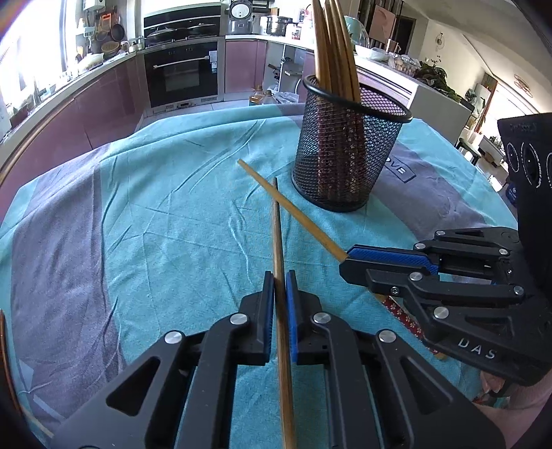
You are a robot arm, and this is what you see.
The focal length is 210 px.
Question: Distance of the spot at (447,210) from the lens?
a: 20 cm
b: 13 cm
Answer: a

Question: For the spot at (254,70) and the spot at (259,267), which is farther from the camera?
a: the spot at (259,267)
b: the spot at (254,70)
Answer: b

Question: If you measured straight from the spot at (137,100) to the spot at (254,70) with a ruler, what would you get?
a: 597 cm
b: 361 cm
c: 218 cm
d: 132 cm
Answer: d

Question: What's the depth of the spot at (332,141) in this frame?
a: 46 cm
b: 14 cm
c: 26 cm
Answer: b

